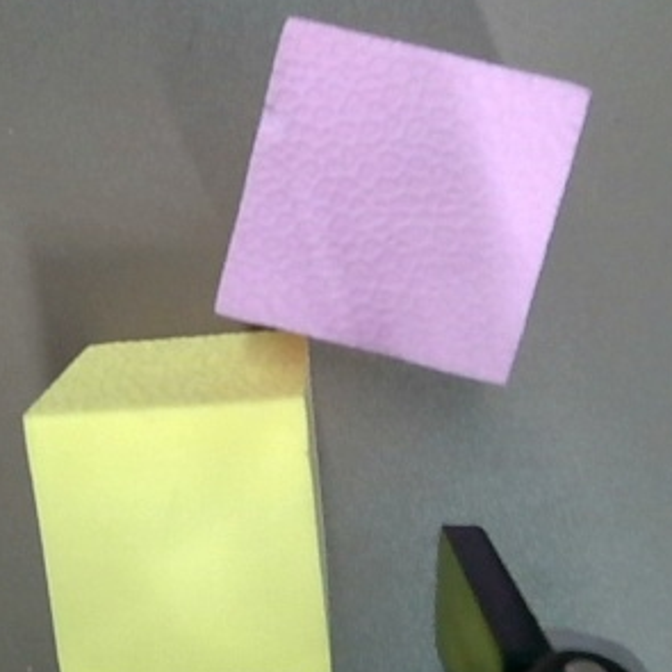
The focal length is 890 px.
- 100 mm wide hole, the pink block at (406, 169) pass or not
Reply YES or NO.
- YES
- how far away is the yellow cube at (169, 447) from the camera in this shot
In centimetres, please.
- 18.5 cm
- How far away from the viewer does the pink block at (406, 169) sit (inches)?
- 6.7 in
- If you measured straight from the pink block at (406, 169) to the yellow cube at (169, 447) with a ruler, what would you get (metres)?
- 0.075 m
